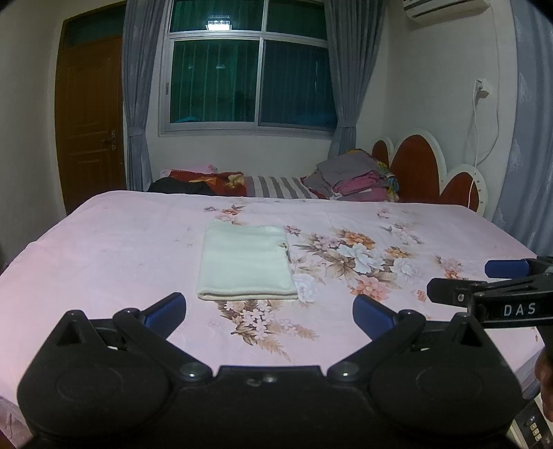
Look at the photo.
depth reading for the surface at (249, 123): 217 cm.
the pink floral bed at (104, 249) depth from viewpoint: 52 cm.
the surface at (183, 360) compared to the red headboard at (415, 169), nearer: The surface at (183, 360).
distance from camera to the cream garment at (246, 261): 53 cm.
